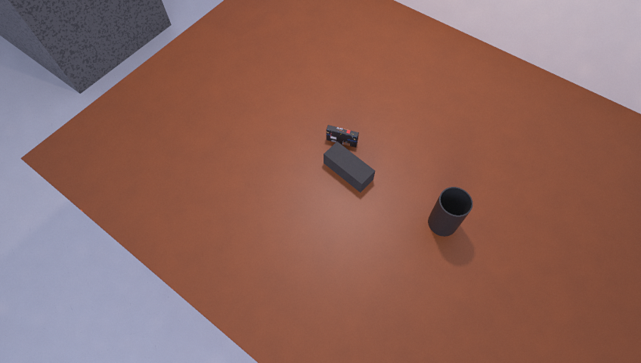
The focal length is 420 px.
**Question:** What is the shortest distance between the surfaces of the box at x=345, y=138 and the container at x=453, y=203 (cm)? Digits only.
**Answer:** 23

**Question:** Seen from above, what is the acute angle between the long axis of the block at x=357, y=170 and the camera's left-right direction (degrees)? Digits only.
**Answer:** 43

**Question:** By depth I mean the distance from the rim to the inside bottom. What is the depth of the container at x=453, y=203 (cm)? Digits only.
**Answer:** 10

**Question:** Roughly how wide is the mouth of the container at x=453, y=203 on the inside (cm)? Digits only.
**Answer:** 6

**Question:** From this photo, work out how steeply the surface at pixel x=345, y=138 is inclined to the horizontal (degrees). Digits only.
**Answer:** 89

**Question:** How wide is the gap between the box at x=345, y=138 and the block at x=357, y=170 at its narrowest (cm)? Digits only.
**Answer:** 2

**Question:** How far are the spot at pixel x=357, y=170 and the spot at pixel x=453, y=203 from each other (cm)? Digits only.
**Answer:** 22

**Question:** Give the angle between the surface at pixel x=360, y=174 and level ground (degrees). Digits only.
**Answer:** 0

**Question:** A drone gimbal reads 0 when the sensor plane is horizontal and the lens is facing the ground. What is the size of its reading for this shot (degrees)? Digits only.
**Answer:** 29

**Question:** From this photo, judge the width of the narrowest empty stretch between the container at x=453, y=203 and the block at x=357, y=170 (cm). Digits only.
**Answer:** 15

